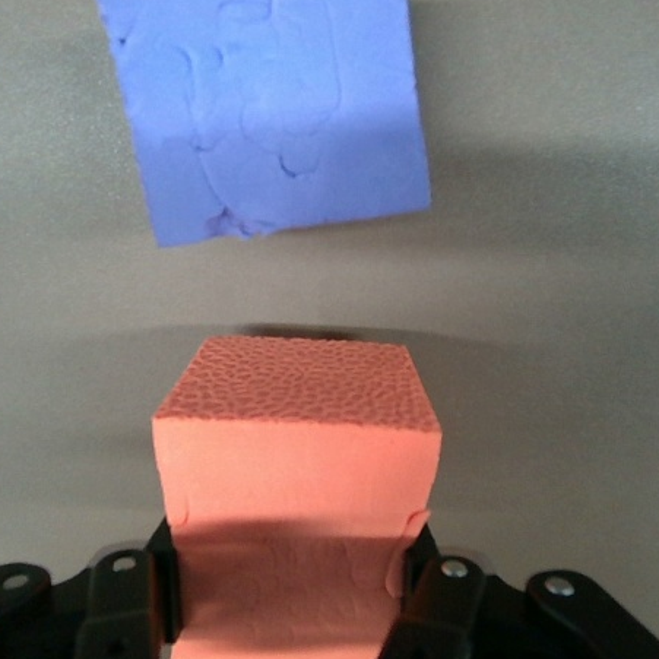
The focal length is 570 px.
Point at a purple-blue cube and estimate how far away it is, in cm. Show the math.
Pixel: (265, 98)
Endpoints: (124, 107), (414, 72)
Apparent size = √((414 − 124)² + (107 − 72)²) = 292 px
Real size ≈ 6.0 cm
Distance = focal length × real size ÷ apparent size = 570 × 6.0 ÷ 292 = 11.7 cm
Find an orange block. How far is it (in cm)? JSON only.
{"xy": [294, 456], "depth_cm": 11.3}
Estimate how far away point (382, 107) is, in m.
0.118
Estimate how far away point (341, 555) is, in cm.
12.0
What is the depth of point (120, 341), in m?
0.194
